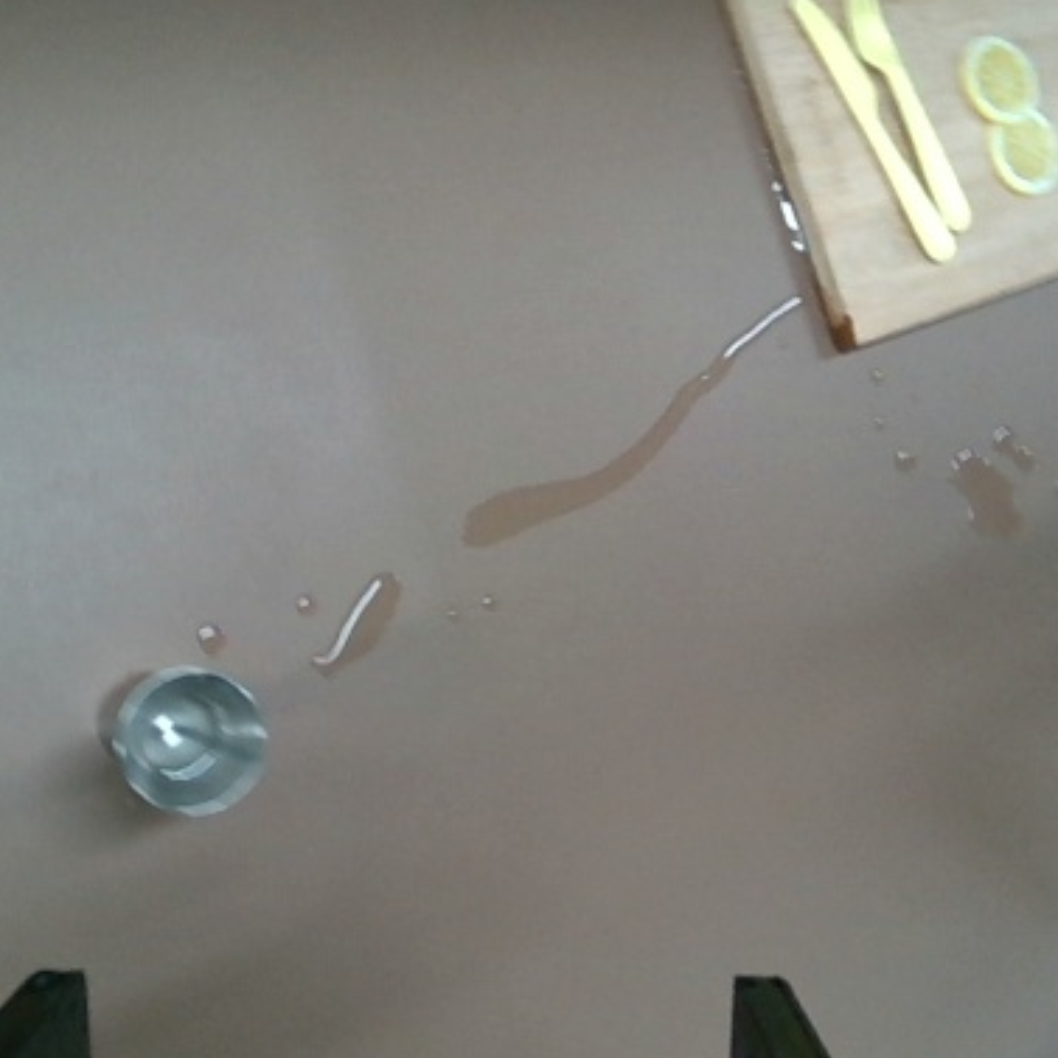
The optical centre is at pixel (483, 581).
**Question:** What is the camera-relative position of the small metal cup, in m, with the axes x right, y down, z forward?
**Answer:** (-0.122, 0.066, 0.449)

